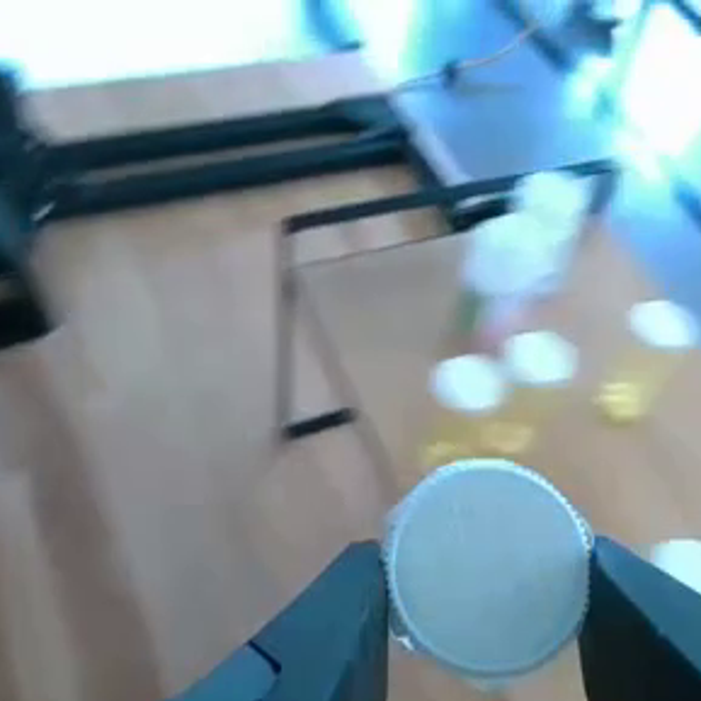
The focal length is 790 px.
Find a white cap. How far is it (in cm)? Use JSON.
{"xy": [486, 546], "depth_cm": 9.8}
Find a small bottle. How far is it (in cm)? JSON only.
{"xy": [665, 326], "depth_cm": 34.4}
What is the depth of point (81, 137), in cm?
64.5
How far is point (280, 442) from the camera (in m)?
0.53
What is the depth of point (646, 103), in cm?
257.3
